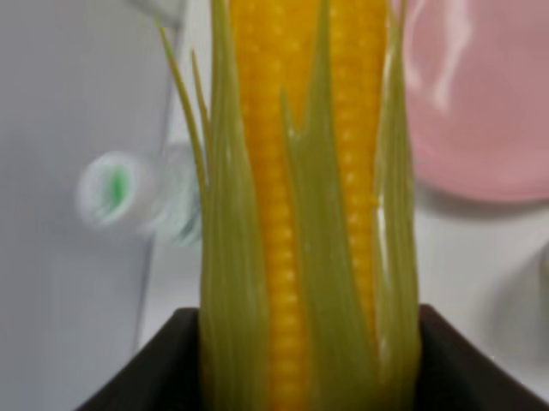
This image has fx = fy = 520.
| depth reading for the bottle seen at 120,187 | 309 millimetres. |
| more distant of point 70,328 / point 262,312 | Point 70,328. |
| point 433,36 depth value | 427 millimetres. |
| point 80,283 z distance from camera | 440 millimetres. |
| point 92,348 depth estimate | 457 millimetres. |
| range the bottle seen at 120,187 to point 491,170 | 264 millimetres. |
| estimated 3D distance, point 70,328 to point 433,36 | 382 millimetres. |
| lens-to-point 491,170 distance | 388 millimetres. |
